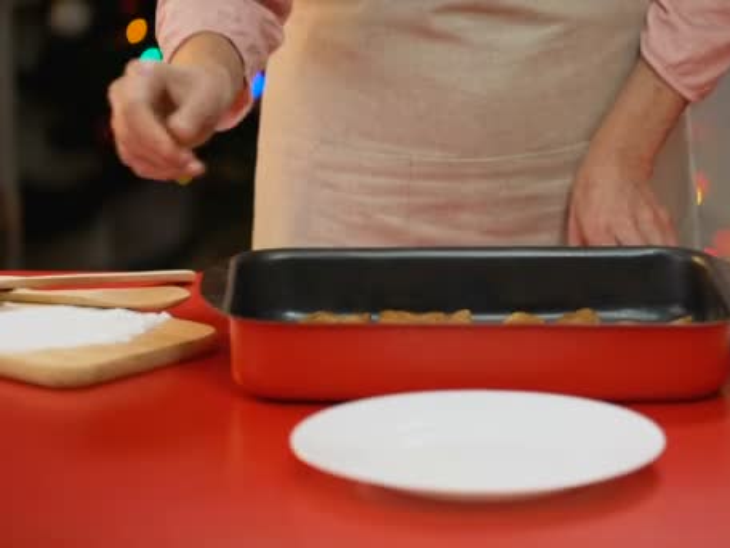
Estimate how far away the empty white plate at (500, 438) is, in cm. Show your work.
Endpoints: (288, 445), (665, 445)
Real size ~ 24.5 cm
Apparent size = 665 - 288 = 377 px
Focal length ~ 2350 px
Depth = focal length * real size / apparent size = 2350 * 24.5 / 377 = 152.7 cm
